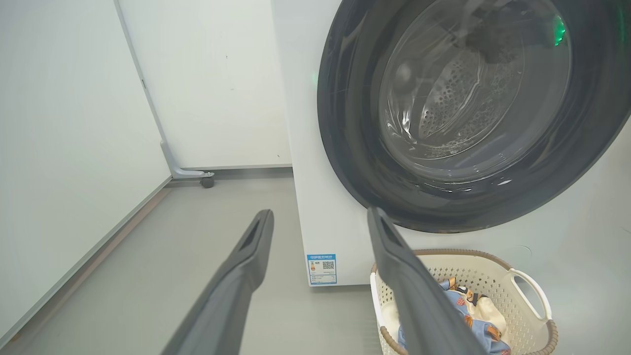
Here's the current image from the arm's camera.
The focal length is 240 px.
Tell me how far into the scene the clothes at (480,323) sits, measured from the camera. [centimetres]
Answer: 41.4 cm
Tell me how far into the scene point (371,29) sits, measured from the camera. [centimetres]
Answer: 33.6 cm
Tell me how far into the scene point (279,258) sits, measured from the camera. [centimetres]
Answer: 71.0 cm
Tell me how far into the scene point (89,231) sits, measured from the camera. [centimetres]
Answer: 67.5 cm
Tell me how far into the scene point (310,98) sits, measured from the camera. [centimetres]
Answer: 39.0 cm
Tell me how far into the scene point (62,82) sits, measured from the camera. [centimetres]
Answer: 59.8 cm
